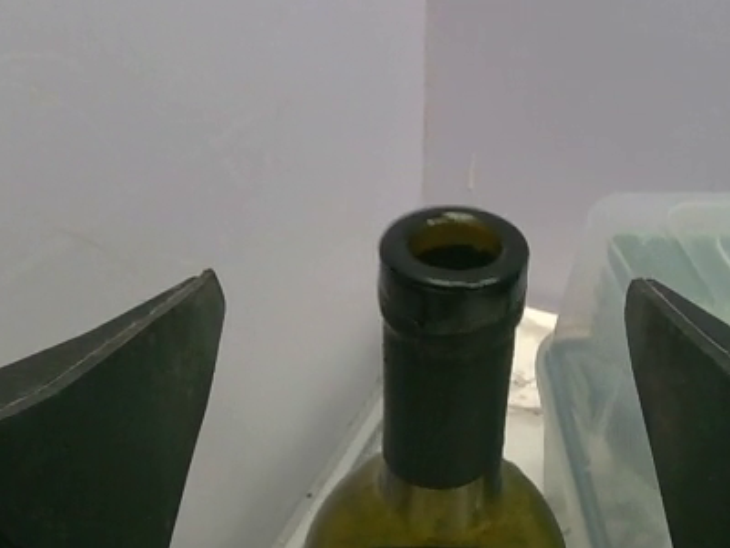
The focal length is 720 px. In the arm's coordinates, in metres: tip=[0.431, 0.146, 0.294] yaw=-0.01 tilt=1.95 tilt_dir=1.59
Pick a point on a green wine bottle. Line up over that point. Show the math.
Green wine bottle: at (435, 539)
Spot straight below the gripper: (422, 296)
Error right in the image ≈ 0.005 m
Error up in the image ≈ -0.011 m
Image right, in the arm's axes = (cos(yaw), sin(yaw)) = (cos(-0.01), sin(-0.01)) = (1.000, -0.010)
Image up, in the arm's axes = (-sin(yaw), cos(yaw)) = (0.010, 1.000)
Move = error right * image right + error up * image up = 0.005 * (1.000, -0.010) + (-0.011) * (0.010, 1.000) = (0.005, -0.011) m
Goal = tip + move = (0.431, 0.146) + (0.005, -0.011) = (0.436, 0.135) m
Distance to move = sqrt(0.005^2 + (-0.011)^2) = 0.012 m
Lined up before the move (within 0.02 m)? 0.012 < 0.02, so yes
